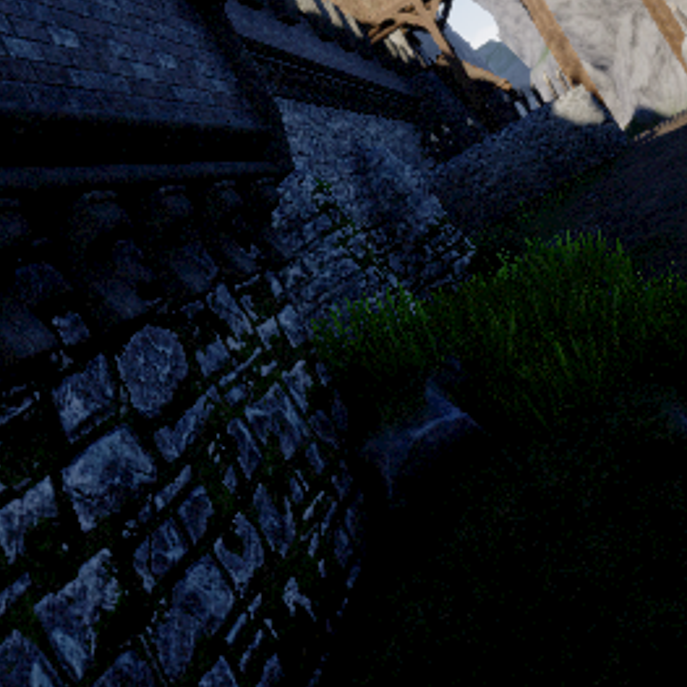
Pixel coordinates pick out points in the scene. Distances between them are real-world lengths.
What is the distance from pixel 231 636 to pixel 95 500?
1208mm

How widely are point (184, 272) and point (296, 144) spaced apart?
15243mm

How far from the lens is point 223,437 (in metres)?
6.06

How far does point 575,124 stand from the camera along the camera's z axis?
31.4 m

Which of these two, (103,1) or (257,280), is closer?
(103,1)

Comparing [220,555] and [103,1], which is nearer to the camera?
[220,555]

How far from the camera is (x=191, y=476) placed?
5530mm

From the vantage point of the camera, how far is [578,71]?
3161 cm

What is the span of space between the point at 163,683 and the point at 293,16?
73.4 feet

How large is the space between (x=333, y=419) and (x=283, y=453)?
1195 mm

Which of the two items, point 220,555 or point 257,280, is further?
point 257,280

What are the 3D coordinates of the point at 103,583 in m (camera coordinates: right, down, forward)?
(-1.19, 1.14, 4.47)

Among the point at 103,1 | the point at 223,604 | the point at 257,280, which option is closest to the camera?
the point at 223,604

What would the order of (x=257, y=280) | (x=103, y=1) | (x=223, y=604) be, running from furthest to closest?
(x=257, y=280)
(x=103, y=1)
(x=223, y=604)

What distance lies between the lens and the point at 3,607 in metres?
3.89

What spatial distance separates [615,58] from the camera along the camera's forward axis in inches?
2637

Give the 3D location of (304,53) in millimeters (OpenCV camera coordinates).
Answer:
(-1186, -8817, 24067)

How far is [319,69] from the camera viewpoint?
25156 mm

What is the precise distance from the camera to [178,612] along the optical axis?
193 inches

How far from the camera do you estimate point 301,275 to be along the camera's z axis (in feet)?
52.2

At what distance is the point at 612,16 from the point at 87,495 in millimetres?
69073

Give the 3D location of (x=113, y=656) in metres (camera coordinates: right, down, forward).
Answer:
(-1.09, 1.43, 4.35)

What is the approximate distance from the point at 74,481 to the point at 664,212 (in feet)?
55.9
